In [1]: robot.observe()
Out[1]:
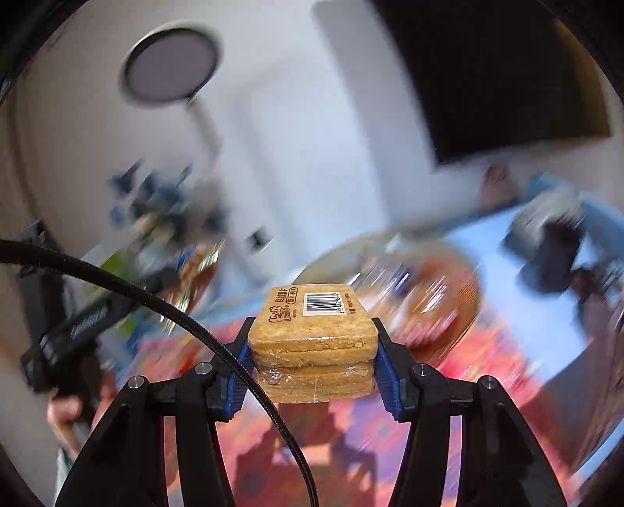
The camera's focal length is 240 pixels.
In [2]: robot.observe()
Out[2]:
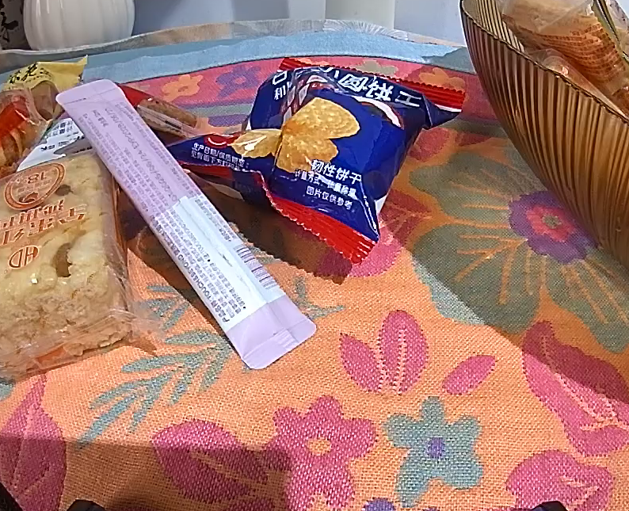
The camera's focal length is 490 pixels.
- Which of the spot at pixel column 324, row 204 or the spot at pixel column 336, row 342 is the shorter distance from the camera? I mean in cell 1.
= spot at pixel column 336, row 342
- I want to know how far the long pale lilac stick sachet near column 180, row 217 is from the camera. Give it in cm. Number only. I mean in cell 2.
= 15.1
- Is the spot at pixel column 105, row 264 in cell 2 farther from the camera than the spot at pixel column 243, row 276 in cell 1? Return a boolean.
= false
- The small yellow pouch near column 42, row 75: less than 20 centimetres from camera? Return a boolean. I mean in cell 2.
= false
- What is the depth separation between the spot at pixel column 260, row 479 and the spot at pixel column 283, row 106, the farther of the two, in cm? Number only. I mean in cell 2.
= 9.4
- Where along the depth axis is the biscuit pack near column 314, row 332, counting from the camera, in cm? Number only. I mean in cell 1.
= 9.7
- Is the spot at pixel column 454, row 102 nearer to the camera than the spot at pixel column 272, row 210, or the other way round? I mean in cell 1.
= spot at pixel column 454, row 102
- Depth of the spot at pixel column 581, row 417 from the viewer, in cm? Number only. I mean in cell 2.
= 11.9
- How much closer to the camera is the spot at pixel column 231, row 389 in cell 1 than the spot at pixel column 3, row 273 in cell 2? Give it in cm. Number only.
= 5.1
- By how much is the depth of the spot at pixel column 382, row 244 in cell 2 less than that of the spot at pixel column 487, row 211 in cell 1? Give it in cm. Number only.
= 28.5
